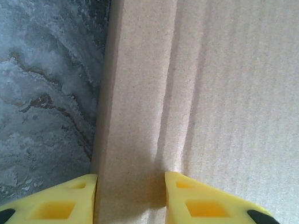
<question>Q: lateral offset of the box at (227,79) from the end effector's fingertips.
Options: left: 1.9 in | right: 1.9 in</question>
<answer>right: 1.9 in</answer>
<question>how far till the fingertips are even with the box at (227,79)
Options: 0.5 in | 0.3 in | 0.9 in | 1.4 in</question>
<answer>1.4 in</answer>
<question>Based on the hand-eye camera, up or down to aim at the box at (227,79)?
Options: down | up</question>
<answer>up</answer>
